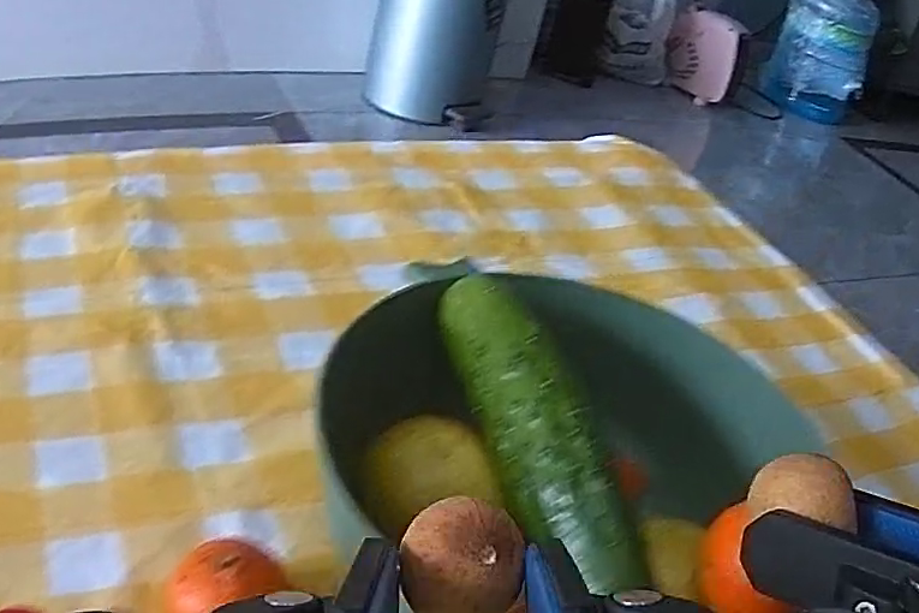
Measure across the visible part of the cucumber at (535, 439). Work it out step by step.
Real span ≈ 3.7 cm
Opposite edges: (492, 457), (591, 417)
Span in the image = √((591 − 492)² + (457 − 417)²) = 107 px
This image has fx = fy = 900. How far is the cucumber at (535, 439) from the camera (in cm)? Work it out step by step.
Distance from the camera = focal length × real span ÷ span in the image = 900 × 3.7 ÷ 107 = 31.1 cm
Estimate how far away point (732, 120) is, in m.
2.204
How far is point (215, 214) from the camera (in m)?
0.518
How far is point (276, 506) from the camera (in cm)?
35.2
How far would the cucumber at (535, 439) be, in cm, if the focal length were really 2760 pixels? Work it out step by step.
Distance from the camera = focal length × real span ÷ span in the image = 2760 × 3.7 ÷ 107 = 95.4 cm
